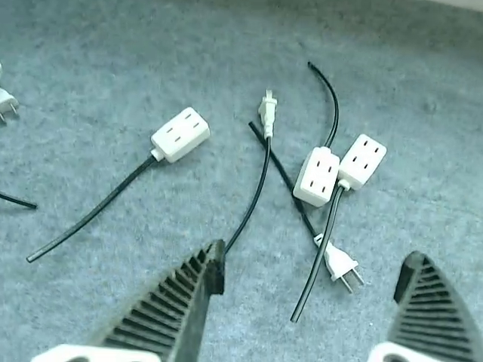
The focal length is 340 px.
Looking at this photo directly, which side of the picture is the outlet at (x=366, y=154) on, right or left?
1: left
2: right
2
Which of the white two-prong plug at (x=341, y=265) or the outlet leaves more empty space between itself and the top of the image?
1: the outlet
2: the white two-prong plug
2
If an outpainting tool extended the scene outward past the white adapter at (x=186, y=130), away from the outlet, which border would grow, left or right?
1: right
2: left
2
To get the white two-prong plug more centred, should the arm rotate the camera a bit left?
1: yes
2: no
2
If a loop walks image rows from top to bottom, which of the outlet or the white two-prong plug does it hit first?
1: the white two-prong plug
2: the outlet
2
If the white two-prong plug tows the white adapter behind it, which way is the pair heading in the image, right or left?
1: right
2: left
1
